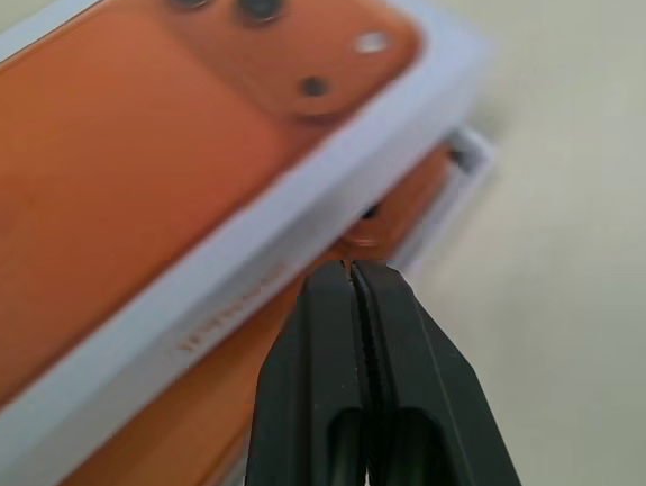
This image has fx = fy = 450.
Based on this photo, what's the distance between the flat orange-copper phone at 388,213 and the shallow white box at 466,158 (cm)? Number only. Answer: 4.1
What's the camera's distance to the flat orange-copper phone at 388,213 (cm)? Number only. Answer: 12.5
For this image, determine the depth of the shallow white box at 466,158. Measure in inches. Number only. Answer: 5.8
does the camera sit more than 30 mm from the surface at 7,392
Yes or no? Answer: Yes.
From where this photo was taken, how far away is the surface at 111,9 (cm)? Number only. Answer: 10.8
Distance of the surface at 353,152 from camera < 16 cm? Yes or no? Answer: Yes.
